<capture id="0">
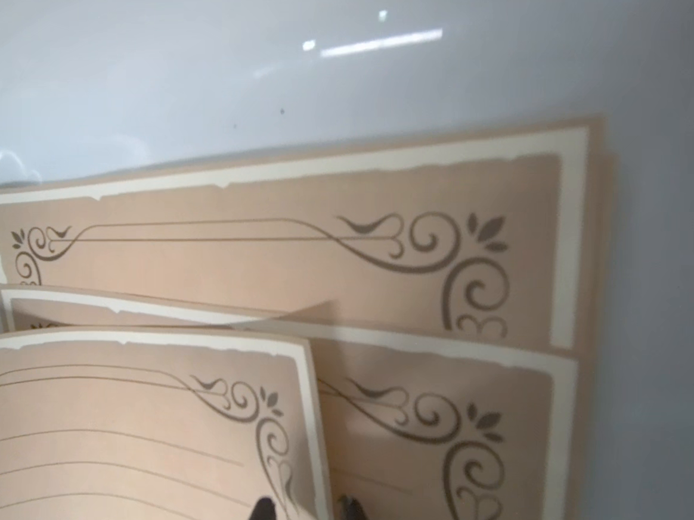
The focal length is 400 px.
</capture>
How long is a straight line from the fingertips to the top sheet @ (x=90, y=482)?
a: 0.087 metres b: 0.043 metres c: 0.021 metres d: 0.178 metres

a: 0.087 metres

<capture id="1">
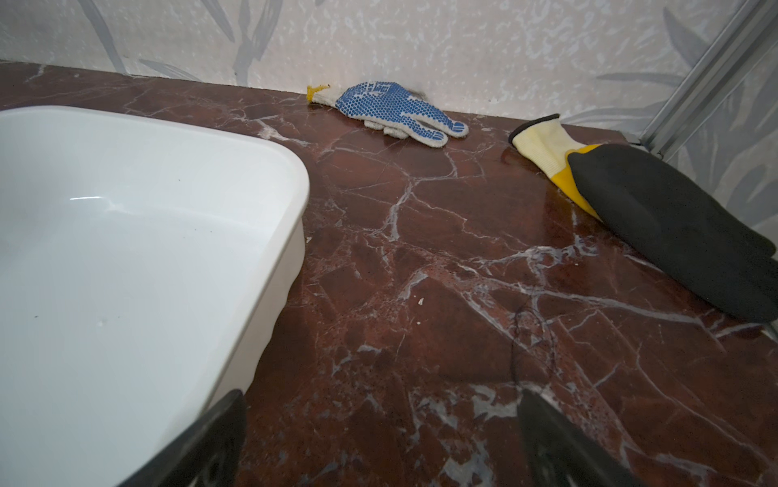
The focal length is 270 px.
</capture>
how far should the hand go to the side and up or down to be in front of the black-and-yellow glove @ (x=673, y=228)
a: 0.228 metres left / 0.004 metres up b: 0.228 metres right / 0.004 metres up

b: 0.228 metres right / 0.004 metres up

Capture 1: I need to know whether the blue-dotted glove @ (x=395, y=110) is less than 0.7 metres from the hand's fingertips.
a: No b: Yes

b: Yes

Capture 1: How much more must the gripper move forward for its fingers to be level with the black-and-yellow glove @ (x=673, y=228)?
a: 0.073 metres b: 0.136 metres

b: 0.136 metres

